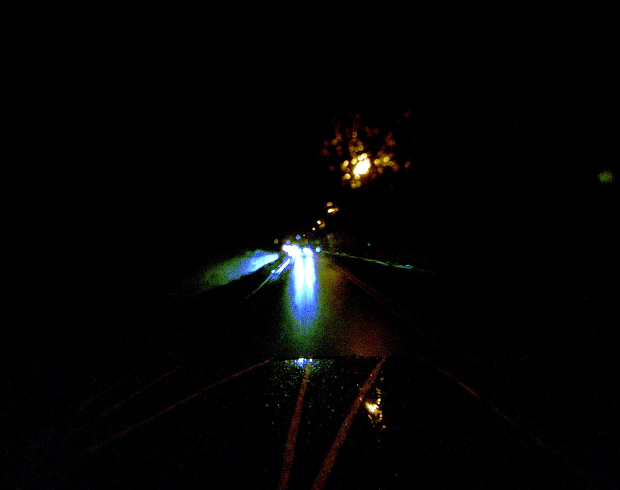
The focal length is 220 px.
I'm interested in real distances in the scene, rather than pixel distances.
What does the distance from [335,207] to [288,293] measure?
13.5m

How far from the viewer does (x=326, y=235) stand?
2645 inches

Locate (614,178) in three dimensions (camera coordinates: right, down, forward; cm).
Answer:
(707, -160, 508)

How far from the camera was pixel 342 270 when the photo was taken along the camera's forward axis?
1341cm

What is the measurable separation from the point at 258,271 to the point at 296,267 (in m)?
4.20

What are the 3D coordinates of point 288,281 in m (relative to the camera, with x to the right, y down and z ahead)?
(-1.10, 1.60, 10.38)

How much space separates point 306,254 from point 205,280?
24376 mm

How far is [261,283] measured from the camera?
9001 mm

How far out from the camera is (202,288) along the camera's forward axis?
246 inches

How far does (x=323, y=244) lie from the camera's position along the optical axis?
74827mm

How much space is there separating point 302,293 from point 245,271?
4.27 meters

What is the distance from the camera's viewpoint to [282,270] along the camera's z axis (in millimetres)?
15668

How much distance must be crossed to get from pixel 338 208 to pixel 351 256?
912 cm

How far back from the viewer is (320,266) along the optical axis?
16145 millimetres

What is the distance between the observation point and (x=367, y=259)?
20649 mm

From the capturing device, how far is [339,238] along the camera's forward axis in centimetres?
4217

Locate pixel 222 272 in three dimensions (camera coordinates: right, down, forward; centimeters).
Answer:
(-323, 93, 796)
